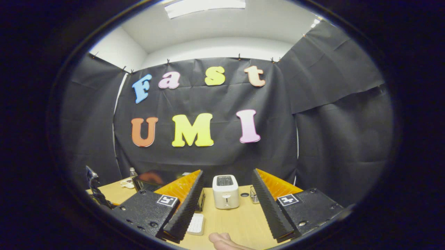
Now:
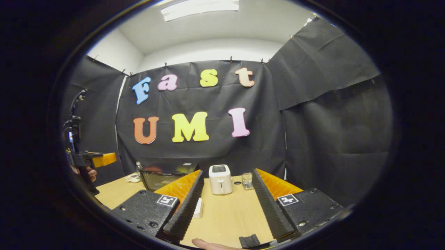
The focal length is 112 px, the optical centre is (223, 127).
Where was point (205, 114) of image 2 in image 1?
[209, 115]
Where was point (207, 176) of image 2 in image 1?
[210, 186]
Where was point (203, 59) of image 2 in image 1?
[209, 56]
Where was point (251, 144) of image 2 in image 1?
[261, 151]
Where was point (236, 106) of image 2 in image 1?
[245, 108]
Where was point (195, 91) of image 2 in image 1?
[200, 90]
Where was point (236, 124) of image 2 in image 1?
[245, 128]
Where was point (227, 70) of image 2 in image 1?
[235, 68]
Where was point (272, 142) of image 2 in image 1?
[284, 149]
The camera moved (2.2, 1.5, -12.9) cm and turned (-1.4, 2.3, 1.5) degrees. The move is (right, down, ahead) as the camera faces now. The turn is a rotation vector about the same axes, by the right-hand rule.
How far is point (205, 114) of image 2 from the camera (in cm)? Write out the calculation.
In image 1: (209, 115)
Lens distortion: small
Without the rotation = (209, 115) rotated by (1.4, -2.3, -1.5) degrees = (204, 113)
Disparity in x = 204 - 205 = -1 px, too small to triangulate
Depth ≈ 106.7 cm
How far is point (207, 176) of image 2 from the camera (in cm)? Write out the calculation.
In image 1: (210, 186)
Lens distortion: too large to triangulate
Depth ≈ 96.6 cm
